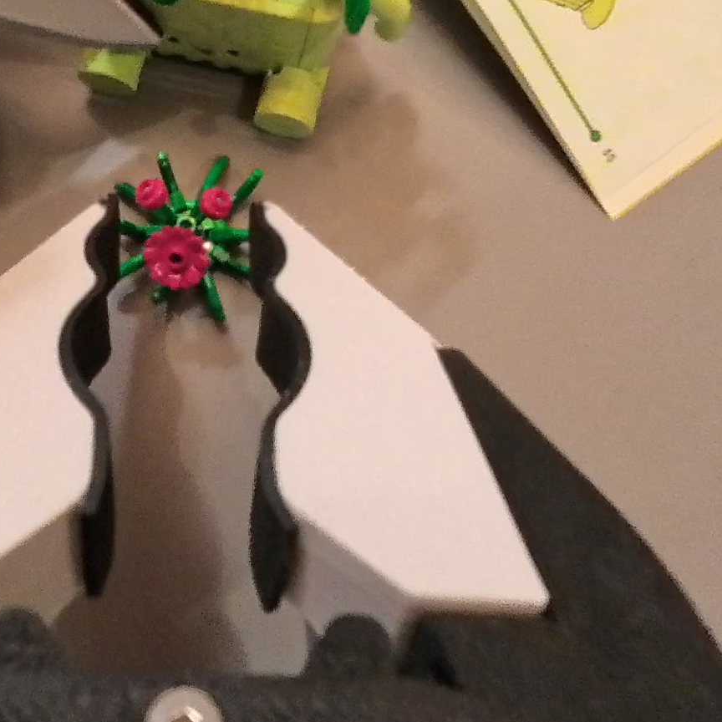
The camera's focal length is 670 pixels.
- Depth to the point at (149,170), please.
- Maybe 16.7 cm.
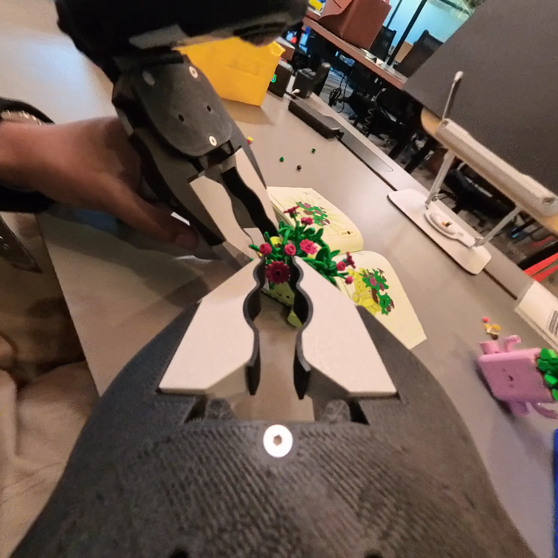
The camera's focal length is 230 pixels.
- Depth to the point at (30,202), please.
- Maybe 17.6 cm.
